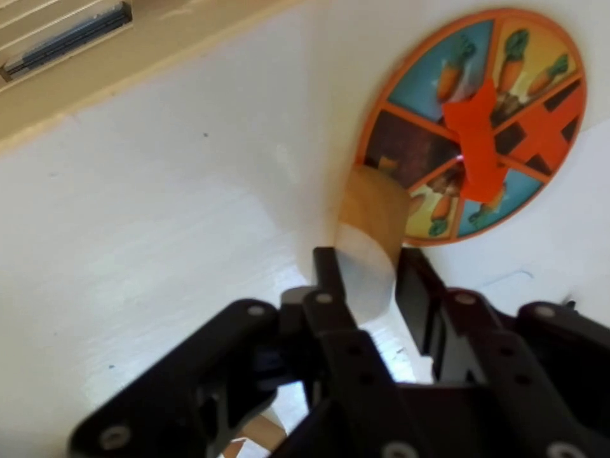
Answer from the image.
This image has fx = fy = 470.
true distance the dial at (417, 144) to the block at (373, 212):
3 cm.
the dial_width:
8 cm.
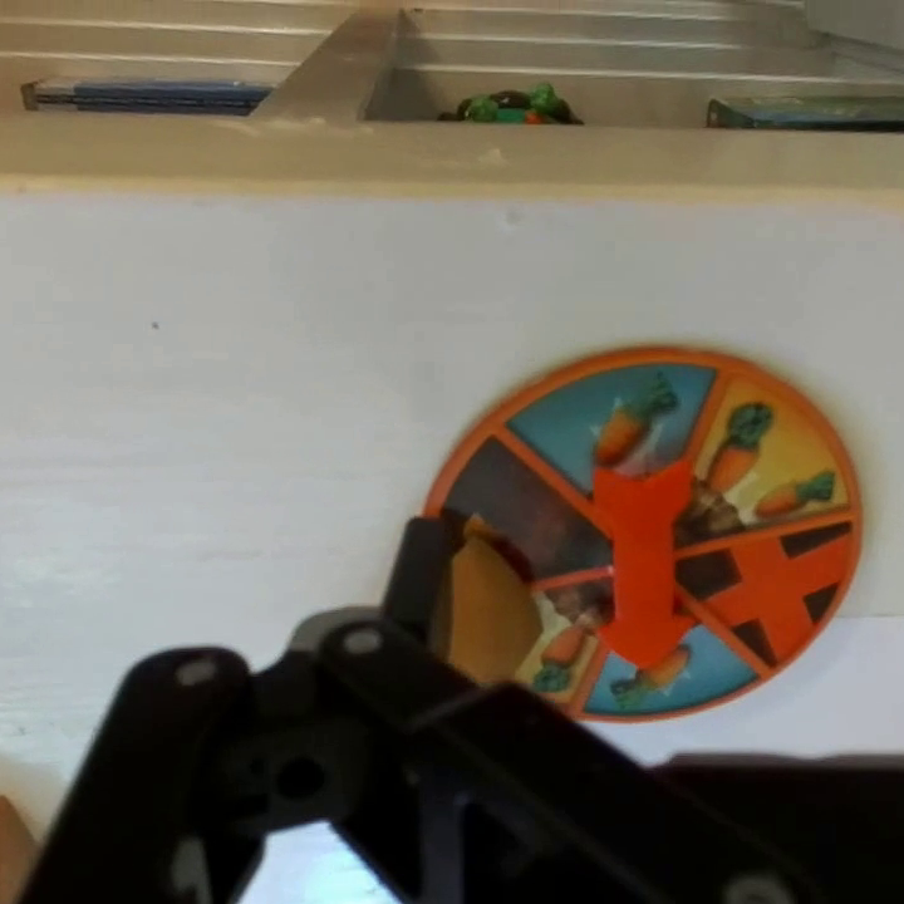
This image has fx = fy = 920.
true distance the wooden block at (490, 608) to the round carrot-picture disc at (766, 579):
6 cm.
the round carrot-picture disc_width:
7 cm.
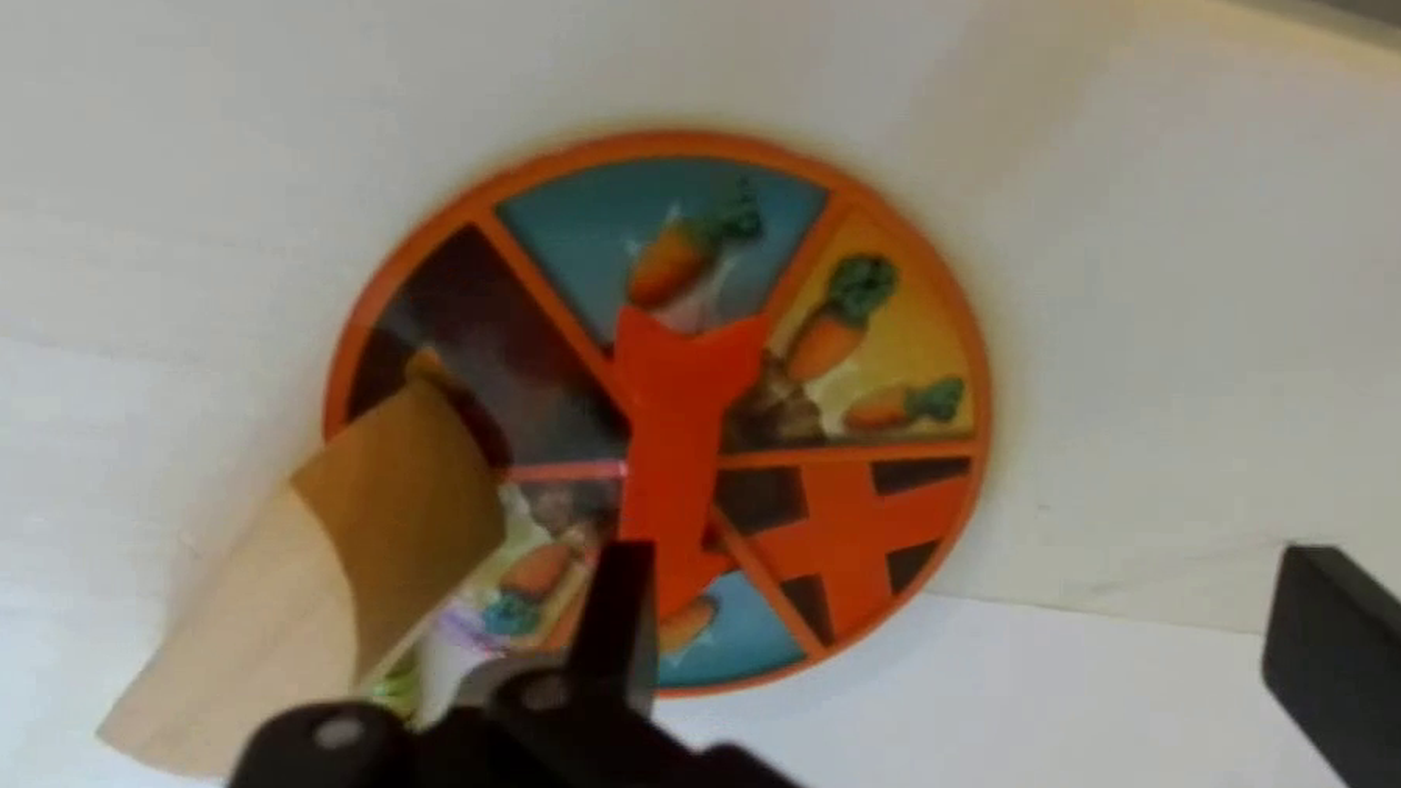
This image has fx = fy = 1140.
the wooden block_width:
3 cm.
